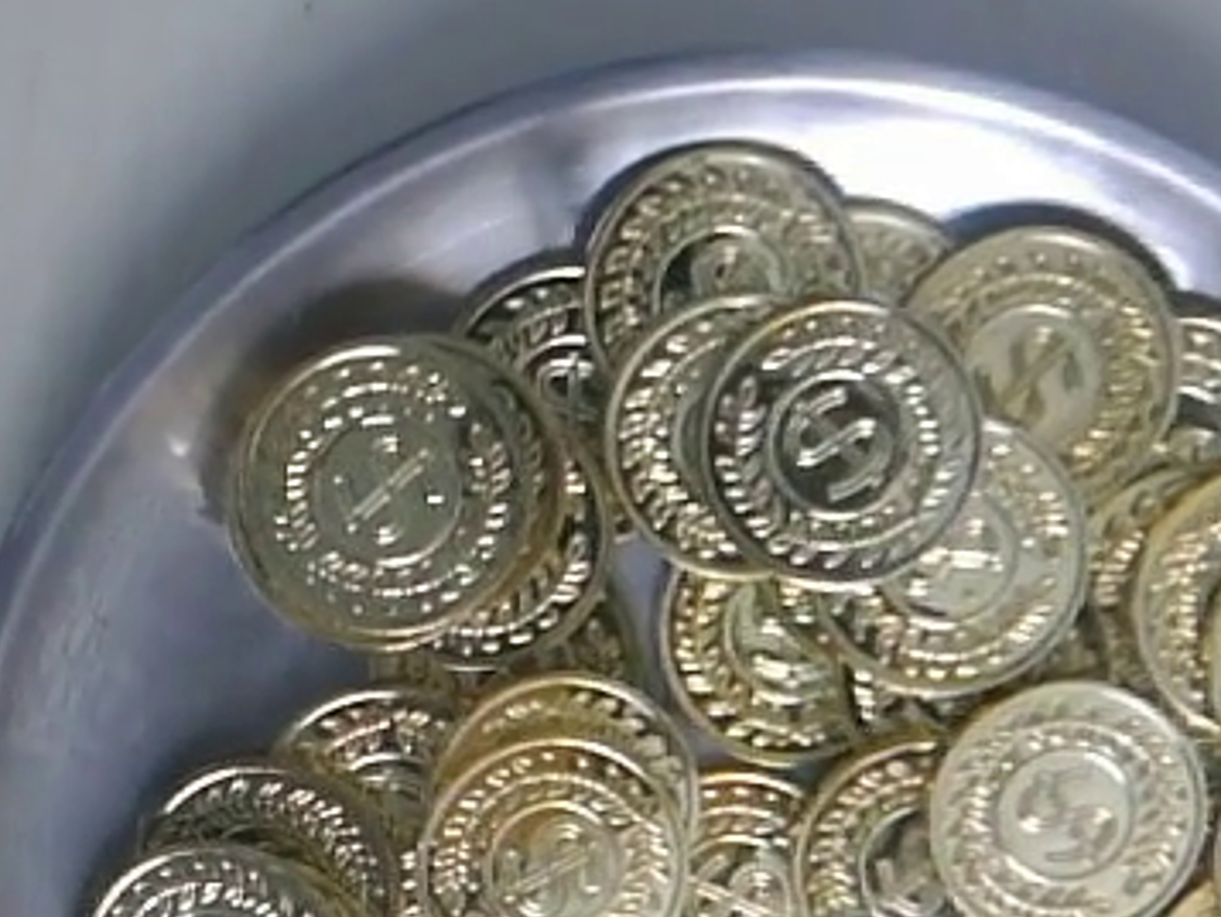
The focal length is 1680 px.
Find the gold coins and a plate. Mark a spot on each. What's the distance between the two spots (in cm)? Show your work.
Gold coins: pixel (1061, 802), depth ≈ 21.0 cm
Plate: pixel (70, 644), depth ≈ 20.6 cm
Gap in the image plane ≈ 12.3 cm
Depth gap = 21.0 - 20.6 = 0.4 cm
Distance = √(gap in the image plane² + depth gap²) = √(12.3² + 0.4²) = 12.3 cm
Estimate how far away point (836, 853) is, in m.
0.212
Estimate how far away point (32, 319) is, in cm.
20.8
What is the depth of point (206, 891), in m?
0.209
